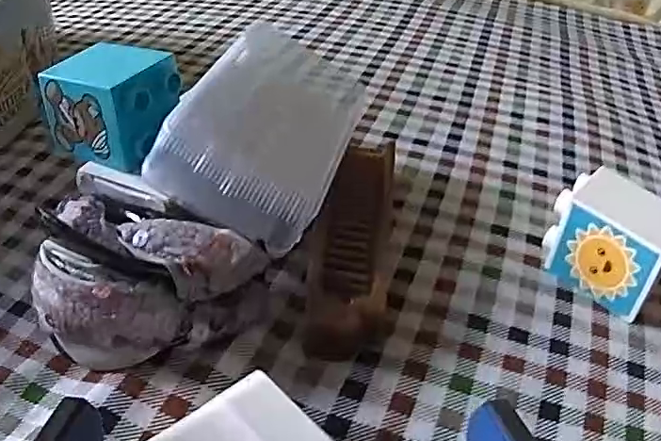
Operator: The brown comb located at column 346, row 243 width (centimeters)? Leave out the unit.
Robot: 2.3
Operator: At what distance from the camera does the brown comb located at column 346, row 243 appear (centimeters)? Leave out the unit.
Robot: 17.7
